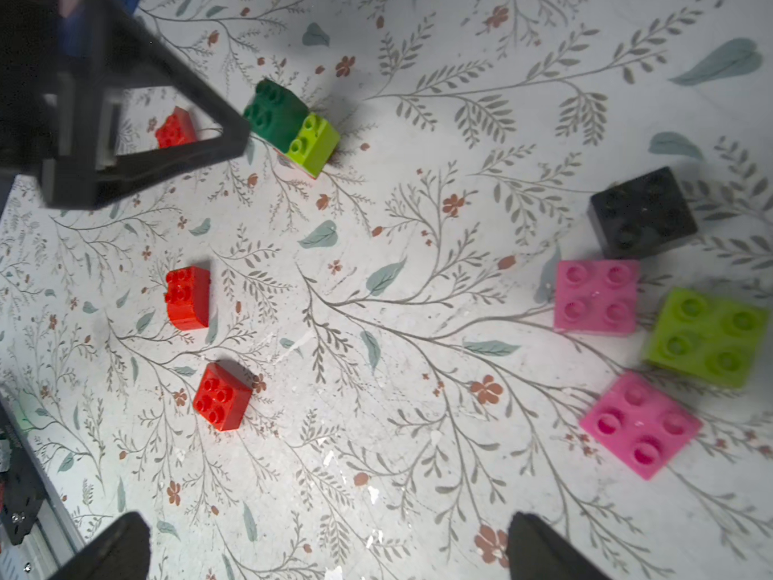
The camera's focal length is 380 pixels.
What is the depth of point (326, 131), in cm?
25.2
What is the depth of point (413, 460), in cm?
22.9
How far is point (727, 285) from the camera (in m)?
0.171
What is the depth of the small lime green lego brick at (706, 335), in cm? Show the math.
True size ≈ 3.2 cm
Edge pixels: (694, 375), (719, 297)
Size in the image = sqrt((719 - 694)^2 + (375 - 297)^2) = 82 px
Depth = focal length * true size / size in the image = 380 * 3.2 / 82 = 14.8 cm
